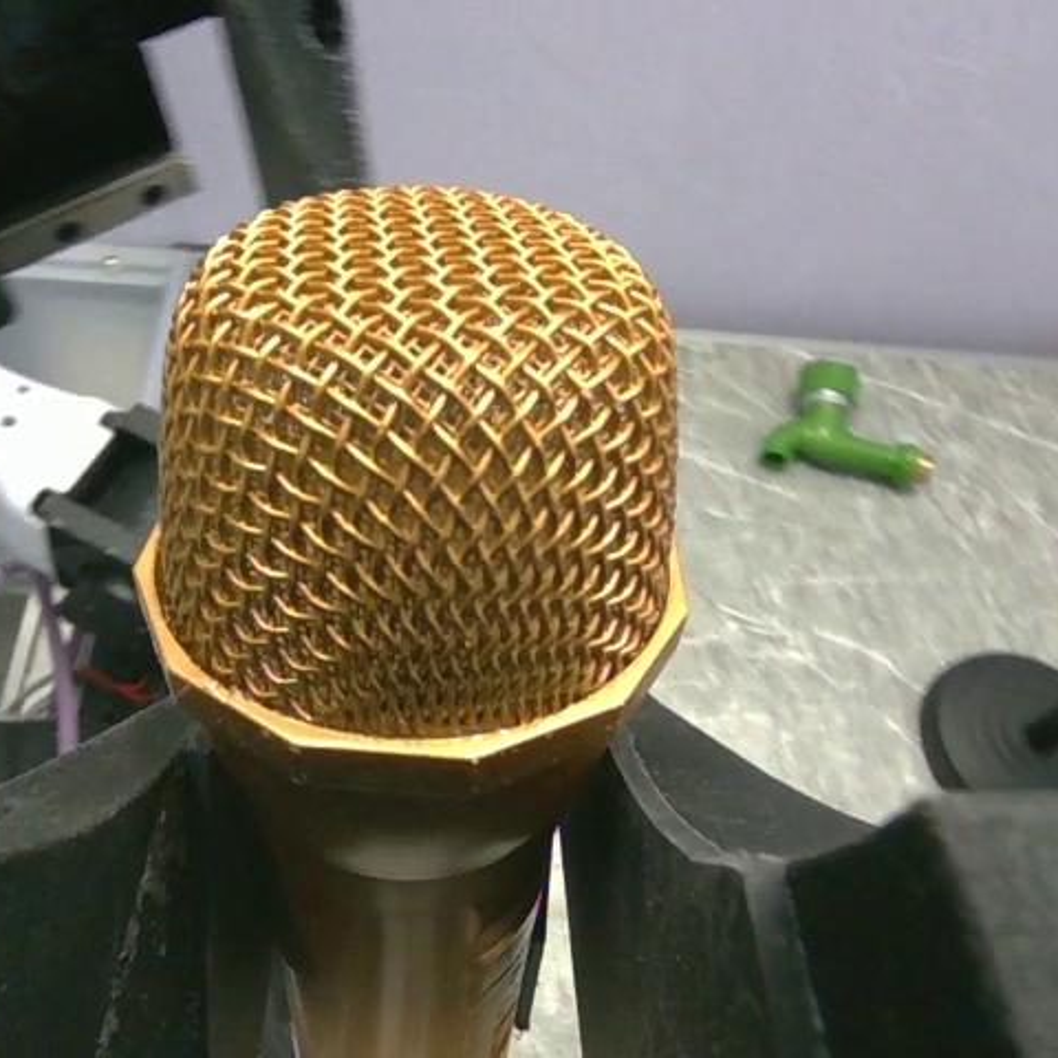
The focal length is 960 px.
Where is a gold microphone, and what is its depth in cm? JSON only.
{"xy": [411, 563], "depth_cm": 7.0}
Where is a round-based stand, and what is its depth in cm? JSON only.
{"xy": [995, 693], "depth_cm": 51.8}
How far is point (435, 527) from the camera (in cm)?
6.8
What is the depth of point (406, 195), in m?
0.083
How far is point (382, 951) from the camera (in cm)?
9.8
